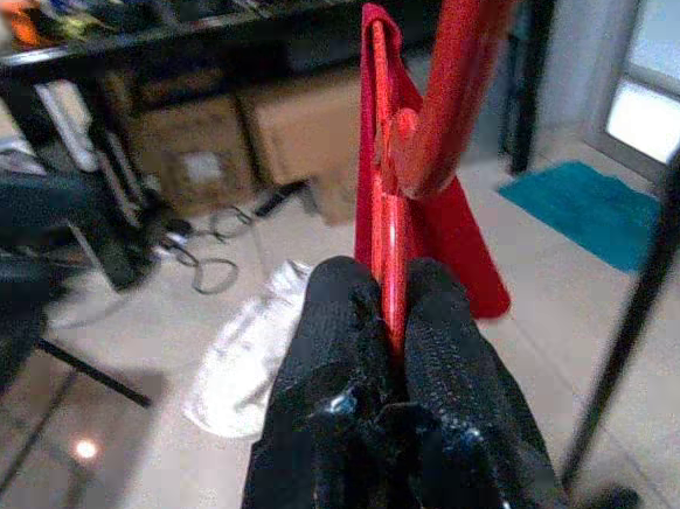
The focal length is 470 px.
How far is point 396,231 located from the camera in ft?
0.273

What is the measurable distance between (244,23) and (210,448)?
0.918m

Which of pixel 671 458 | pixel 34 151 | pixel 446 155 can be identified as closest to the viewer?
pixel 446 155

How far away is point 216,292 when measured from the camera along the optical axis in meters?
1.295

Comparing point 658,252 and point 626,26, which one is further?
point 626,26

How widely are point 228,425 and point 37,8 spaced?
105.9 centimetres

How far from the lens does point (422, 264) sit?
0.293 feet

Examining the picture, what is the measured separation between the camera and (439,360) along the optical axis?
0.063 m

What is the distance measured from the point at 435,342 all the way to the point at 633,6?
63.15 inches

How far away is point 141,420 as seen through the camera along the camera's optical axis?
105.2 cm

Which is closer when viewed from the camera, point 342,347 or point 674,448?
point 342,347

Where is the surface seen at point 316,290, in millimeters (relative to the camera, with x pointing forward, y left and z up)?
(77, 4, -6)

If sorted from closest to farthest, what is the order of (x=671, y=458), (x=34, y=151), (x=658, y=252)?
(x=658, y=252) → (x=671, y=458) → (x=34, y=151)

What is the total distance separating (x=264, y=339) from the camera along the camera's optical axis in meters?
1.041

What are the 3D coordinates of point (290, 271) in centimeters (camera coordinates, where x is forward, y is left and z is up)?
(119.7, 12.5, -4.2)

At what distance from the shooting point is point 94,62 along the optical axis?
1043 millimetres

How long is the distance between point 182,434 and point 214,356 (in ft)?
0.579

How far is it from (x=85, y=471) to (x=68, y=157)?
77.6cm

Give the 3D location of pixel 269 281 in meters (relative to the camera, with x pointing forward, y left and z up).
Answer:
(1.290, 0.191, -0.074)

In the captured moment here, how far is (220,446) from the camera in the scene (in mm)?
979

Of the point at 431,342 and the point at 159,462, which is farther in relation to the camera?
the point at 159,462

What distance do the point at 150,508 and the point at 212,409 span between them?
20.5 centimetres

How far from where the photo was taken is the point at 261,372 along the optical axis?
1020 mm
